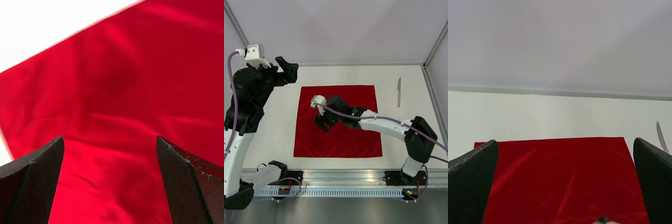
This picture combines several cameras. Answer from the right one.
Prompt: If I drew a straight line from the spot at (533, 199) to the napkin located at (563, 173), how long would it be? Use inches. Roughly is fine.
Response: Looks like 4 inches.

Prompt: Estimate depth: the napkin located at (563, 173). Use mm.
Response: It's 636 millimeters away.

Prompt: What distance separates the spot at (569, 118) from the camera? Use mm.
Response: I'd say 760 millimeters.

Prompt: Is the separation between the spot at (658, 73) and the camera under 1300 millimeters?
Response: yes

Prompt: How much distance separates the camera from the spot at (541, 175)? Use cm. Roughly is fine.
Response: 62 centimeters from the camera.

